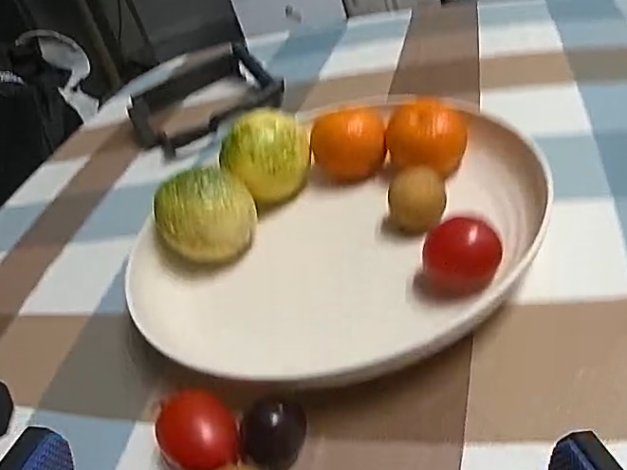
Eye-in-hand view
Q: Which way does the red tomato seen at (460, 253) travel if it's shoved outward, away from the photo's middle, left or right?
[a] left [b] right
A: b
Q: Turn the picture a quarter turn clockwise: would the dark plum be below or above the red tomato seen at (460, 253)?
[a] above [b] below
A: a
Q: Rotating the picture 90 degrees counterclockwise, which would sit farther left, the dark plum or the red tomato seen at (460, 253)?
[a] the red tomato [b] the dark plum
A: a
Q: Going from the top of the image toward the bottom, which do you get to later: the red tomato seen at (460, 253) or the dark plum?
[a] the red tomato [b] the dark plum
A: b
